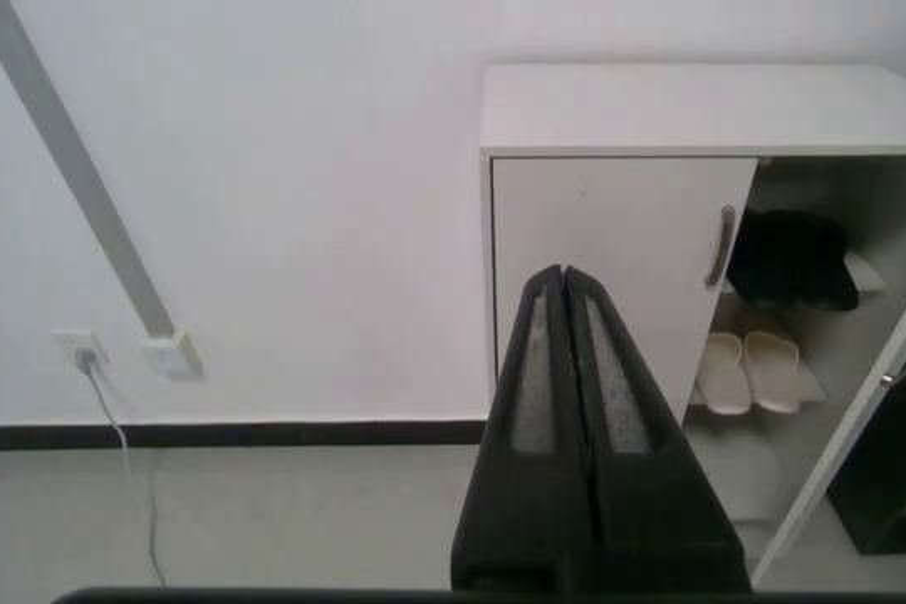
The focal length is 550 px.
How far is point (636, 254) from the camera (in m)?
0.53
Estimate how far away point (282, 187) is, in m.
0.77
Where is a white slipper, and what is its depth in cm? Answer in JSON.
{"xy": [772, 353], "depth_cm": 83.4}
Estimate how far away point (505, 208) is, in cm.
49.0
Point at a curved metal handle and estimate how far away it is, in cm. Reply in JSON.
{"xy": [727, 208], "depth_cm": 50.6}
